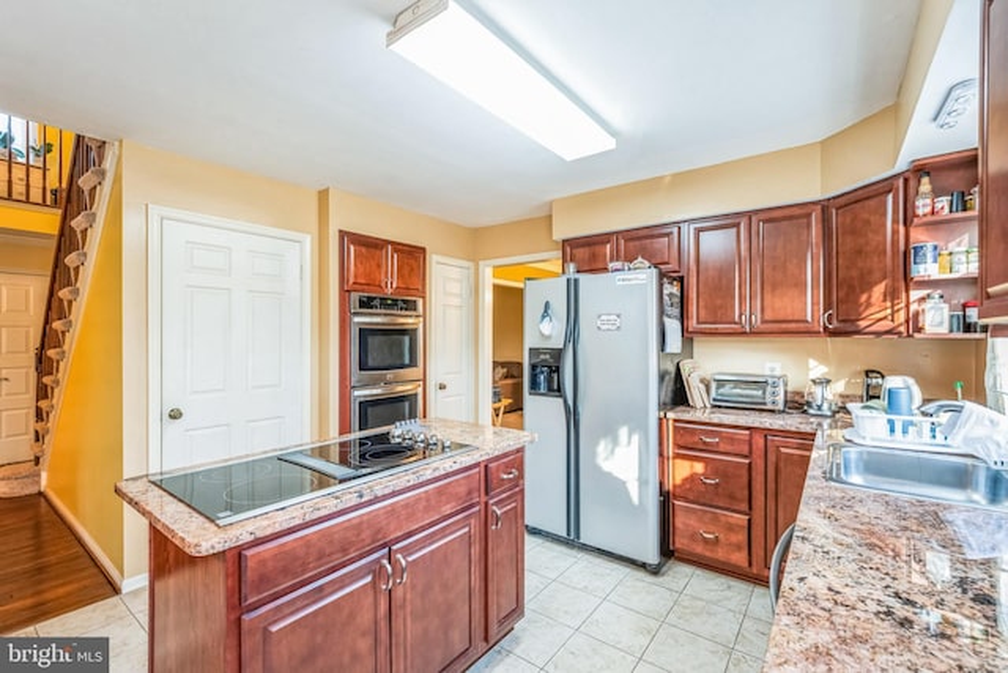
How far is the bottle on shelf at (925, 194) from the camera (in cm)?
216.4
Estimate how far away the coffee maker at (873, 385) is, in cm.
267.6
